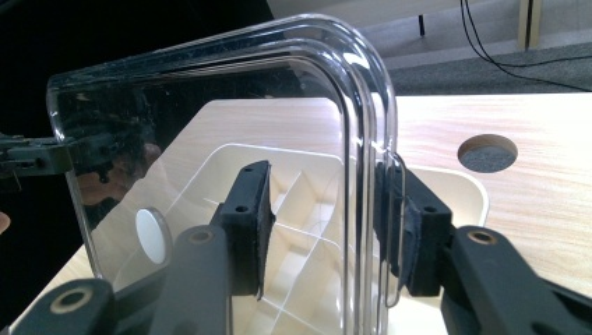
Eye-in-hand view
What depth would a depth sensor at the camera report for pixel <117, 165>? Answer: 25.5 centimeters.
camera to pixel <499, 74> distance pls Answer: 119.9 centimeters.
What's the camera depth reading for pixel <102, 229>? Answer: 26.8 centimeters.
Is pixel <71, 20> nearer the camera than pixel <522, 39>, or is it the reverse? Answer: Pixel <71, 20>.
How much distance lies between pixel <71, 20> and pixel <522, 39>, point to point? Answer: 166.8 centimeters.
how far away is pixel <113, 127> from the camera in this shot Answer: 24.0 centimeters.
